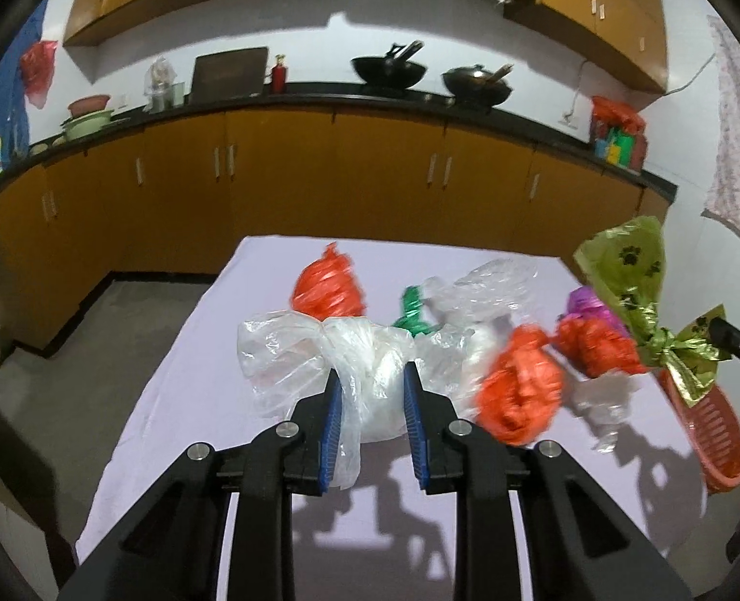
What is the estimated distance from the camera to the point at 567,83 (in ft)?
3.558

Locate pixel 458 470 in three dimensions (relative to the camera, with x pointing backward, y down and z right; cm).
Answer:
(-6.2, 4.2, 2.2)

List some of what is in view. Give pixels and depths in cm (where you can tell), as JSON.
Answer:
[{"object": "lilac table", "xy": [191, 385], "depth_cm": 21.1}, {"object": "clear white plastic bag", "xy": [327, 359]}]

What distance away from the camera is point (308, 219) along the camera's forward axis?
1.015m

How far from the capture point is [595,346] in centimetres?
24.7

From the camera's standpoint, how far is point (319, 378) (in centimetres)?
12.0

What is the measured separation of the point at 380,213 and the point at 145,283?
116.2 centimetres

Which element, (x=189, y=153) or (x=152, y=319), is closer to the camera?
(x=189, y=153)

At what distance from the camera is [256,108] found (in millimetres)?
768

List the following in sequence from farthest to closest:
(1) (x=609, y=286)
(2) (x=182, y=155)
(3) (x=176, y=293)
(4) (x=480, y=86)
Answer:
(3) (x=176, y=293) > (4) (x=480, y=86) > (2) (x=182, y=155) > (1) (x=609, y=286)

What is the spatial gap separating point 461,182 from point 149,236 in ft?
4.116

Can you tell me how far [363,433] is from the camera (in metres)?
0.119

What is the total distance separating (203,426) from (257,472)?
17.2 centimetres

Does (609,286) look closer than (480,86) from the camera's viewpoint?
Yes

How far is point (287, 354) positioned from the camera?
0.415 ft

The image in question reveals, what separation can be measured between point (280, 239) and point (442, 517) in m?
0.420

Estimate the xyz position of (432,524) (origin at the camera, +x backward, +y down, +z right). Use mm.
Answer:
(-149, 144, 40)

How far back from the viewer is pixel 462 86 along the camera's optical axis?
933mm
